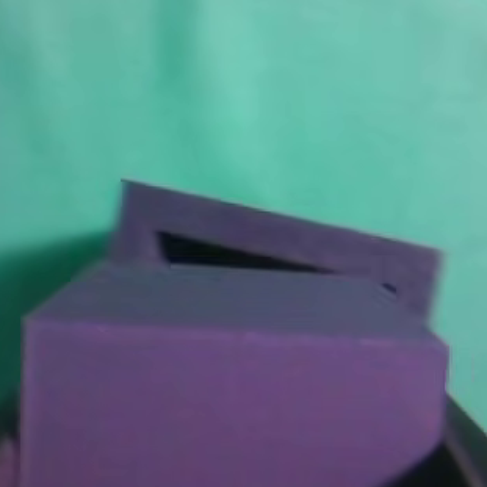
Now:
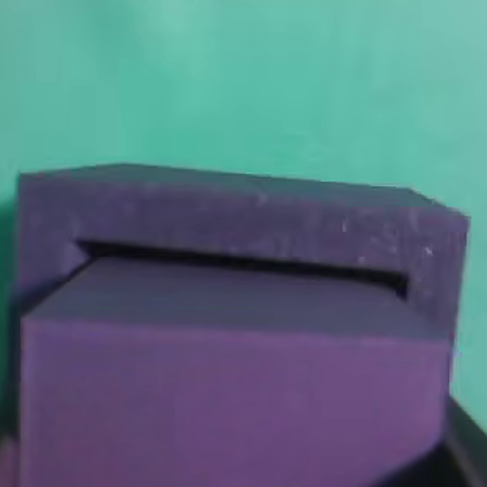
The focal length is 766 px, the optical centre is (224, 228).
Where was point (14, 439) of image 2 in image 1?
on the gripper
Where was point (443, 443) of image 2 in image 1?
on the gripper
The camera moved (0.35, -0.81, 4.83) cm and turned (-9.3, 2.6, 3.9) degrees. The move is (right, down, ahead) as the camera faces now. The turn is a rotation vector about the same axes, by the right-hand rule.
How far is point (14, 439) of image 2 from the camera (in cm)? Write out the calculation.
Same point in image 1: it moves with the camera, so can't triangulate
Estimated depth ≈ 9.9 cm
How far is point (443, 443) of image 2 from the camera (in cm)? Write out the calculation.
Same point in image 1: it moves with the camera, so can't triangulate
Estimated depth ≈ 9.7 cm
